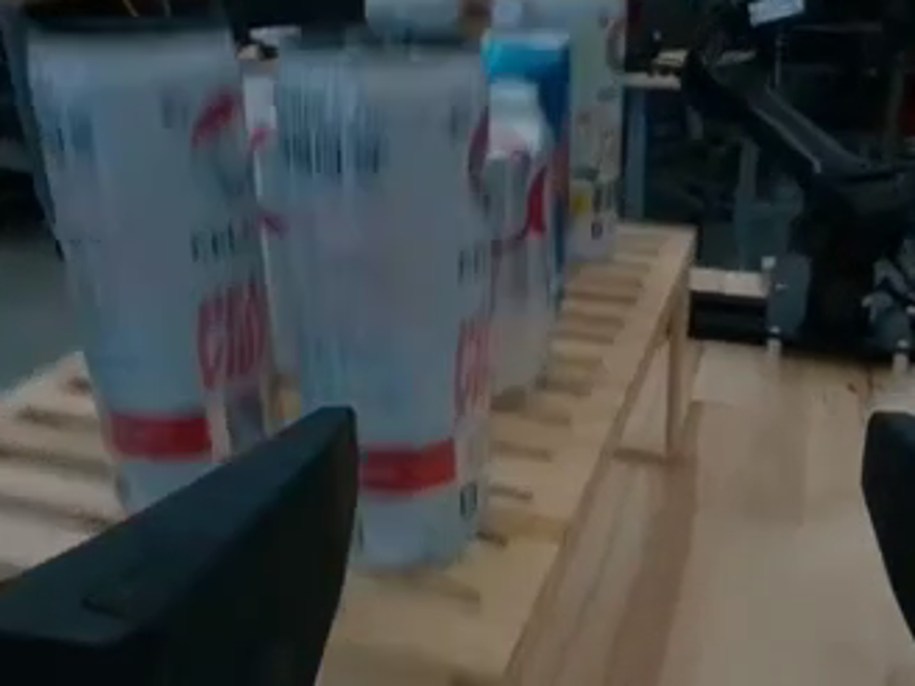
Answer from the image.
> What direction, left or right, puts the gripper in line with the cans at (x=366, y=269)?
left
